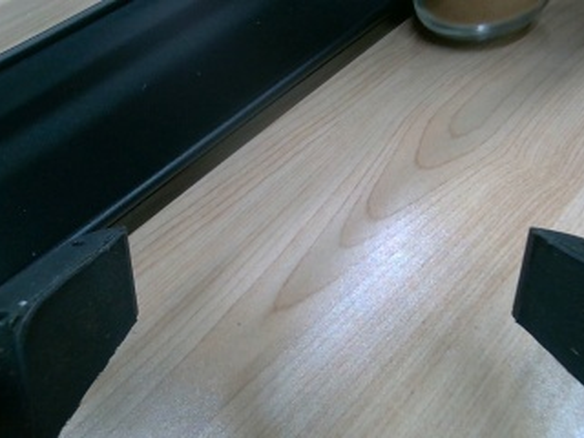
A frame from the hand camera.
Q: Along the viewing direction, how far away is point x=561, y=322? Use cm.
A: 8
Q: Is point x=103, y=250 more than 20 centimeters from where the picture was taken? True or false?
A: false
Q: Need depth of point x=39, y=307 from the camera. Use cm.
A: 6
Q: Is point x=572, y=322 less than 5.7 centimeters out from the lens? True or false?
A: false
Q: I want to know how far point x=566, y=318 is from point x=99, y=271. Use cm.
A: 9
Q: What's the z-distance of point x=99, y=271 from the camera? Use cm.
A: 8
